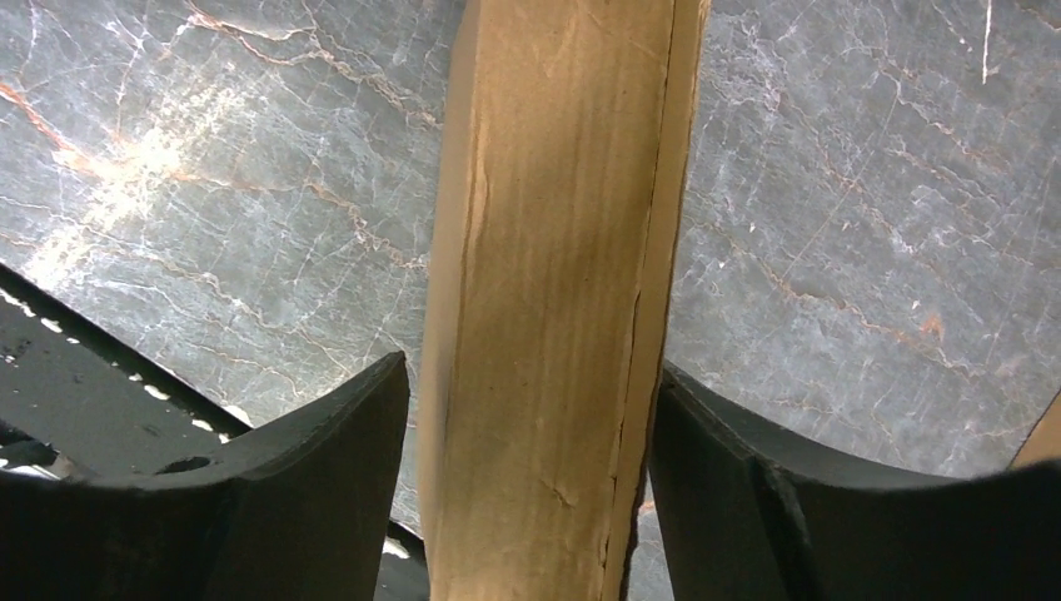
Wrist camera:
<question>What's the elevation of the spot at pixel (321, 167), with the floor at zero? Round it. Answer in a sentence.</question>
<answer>The spot at pixel (321, 167) is 0 centimeters above the floor.</answer>
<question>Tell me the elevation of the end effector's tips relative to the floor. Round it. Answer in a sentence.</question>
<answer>The tool tip's height over the floor is 9 centimeters.</answer>
